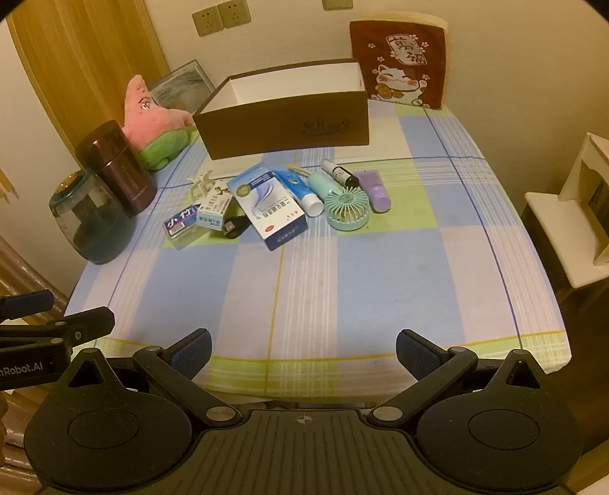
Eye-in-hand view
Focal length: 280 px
What depth would a depth sensor at the camera report for the small teal box near column 212, row 210?
A) 161 mm B) 249 mm C) 104 mm D) 385 mm
Answer:
D
What is the range offset of the open brown box near column 285, row 126 behind the mint fan near column 348, row 209?
A) 14 mm B) 113 mm C) 56 mm D) 28 mm
Answer:
B
Verify: the point at column 195, row 462 has smaller depth from the camera than the blue tube near column 299, row 190.
A) No B) Yes
Answer:
B
Tell me if the blue label near column 180, row 225 is nearer to the camera than 240 mm.
A) No B) Yes
Answer:
A
Find which of the large blue-white medicine box near column 268, row 209 and the point at column 510, row 96 lies farther from the camera.
A) the point at column 510, row 96 B) the large blue-white medicine box near column 268, row 209
Answer:
A
